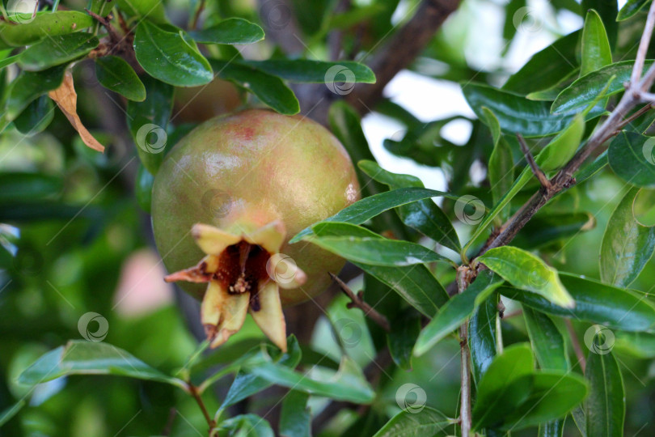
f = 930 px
**Say the depth of the unripe pomegranate at column 249, row 216.
a) 33 cm b) 97 cm c) 19 cm d) 57 cm**
a)

**The green leaf at column 91, row 364 is less than 50 cm from camera, true?
a) No b) Yes**
b)

**Please compute the straight-line distance between the thin twig at column 361, row 304 and the green leaf at column 91, row 364.
a) 2 cm b) 25 cm c) 11 cm d) 5 cm**
c)

**What's the length of the vector from pixel column 178, row 252 to the unripe pomegranate at column 249, row 216? Roughly is fine.**
3 cm.

**How long would a straight line from pixel column 268, row 193 to pixel column 580, row 305 be?
a) 11 cm b) 19 cm**
a)

**How far is the thin twig at column 361, row 304 from where the picture was taken?
a) 79 cm b) 18 cm c) 37 cm d) 165 cm**
c)

